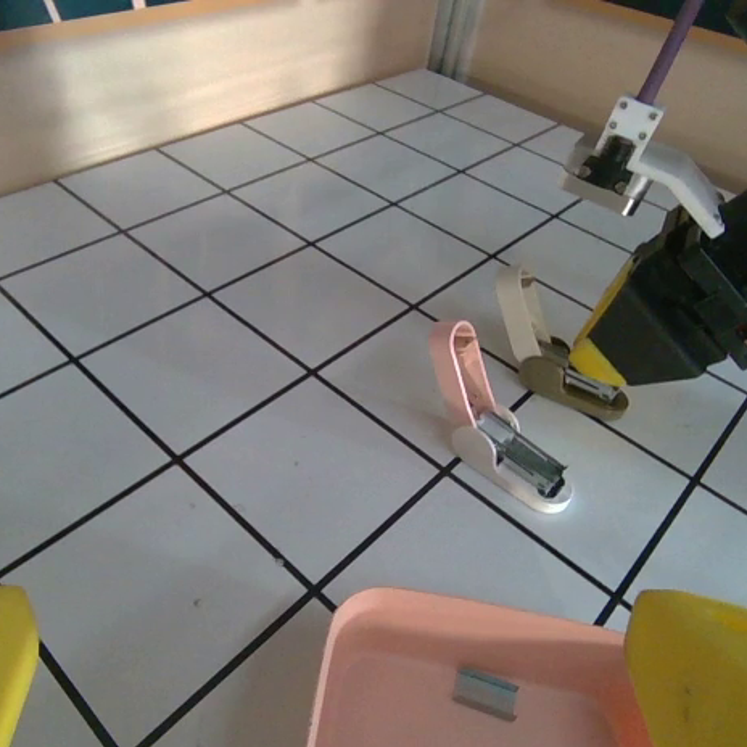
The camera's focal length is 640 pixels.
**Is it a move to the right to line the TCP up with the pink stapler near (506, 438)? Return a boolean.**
True

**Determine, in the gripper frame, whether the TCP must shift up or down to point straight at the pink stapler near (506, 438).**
Down

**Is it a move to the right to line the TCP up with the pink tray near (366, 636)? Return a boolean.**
True

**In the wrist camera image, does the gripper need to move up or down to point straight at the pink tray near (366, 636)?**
Down

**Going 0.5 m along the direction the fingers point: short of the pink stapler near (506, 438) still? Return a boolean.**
False

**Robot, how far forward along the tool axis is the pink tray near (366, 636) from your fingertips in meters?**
0.117 m

